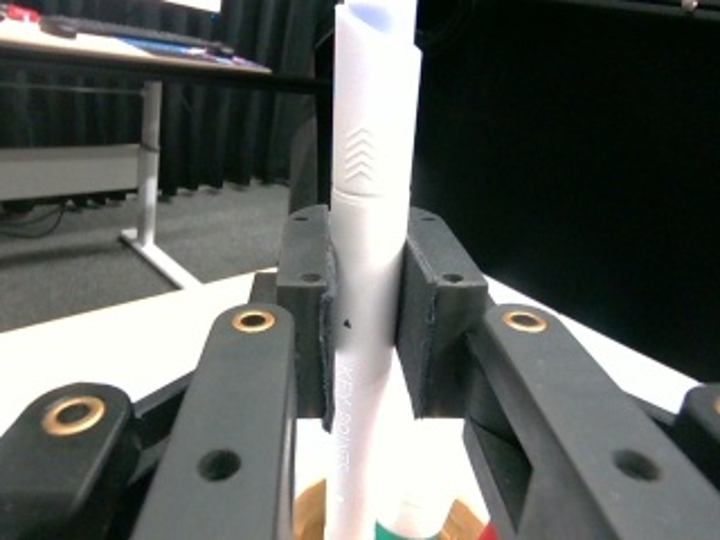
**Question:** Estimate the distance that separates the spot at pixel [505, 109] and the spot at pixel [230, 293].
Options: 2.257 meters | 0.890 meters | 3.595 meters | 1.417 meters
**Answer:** 0.890 meters

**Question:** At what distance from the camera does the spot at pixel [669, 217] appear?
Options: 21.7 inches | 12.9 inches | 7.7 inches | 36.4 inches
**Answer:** 36.4 inches

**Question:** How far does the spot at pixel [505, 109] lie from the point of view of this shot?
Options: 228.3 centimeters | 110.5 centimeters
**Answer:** 110.5 centimeters

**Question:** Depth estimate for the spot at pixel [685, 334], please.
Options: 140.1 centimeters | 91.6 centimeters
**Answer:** 91.6 centimeters

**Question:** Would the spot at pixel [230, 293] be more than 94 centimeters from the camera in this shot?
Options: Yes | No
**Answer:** No

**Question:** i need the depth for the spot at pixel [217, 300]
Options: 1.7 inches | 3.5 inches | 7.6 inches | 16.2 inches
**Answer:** 16.2 inches

